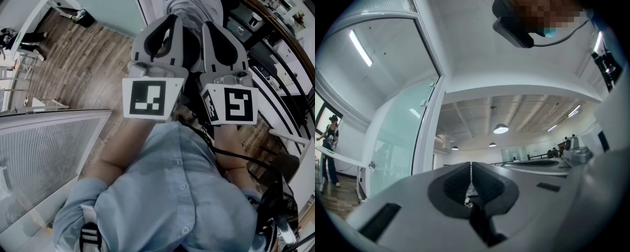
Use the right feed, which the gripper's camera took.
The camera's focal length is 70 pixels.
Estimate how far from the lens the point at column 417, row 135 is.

20.4 inches.

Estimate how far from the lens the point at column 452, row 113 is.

136.8 inches.

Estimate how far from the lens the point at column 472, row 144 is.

226.9 inches.

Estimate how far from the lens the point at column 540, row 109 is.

135.5 inches.

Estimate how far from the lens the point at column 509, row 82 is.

37.9 inches.

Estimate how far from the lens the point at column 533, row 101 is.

116.5 inches.

